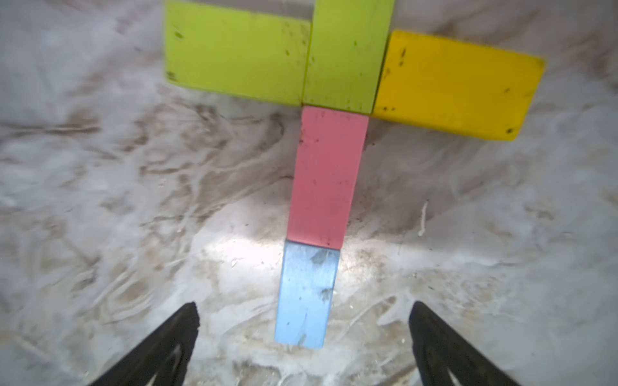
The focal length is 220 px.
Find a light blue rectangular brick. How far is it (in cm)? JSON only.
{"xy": [310, 263], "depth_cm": 11.1}
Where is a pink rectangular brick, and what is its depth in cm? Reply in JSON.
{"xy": [333, 130], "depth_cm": 9.3}
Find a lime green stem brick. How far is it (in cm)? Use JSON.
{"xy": [237, 52], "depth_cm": 8.8}
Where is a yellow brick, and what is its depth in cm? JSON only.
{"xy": [458, 87], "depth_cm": 8.6}
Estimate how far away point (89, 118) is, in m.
0.115
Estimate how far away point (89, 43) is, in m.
0.106
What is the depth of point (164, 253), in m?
0.133
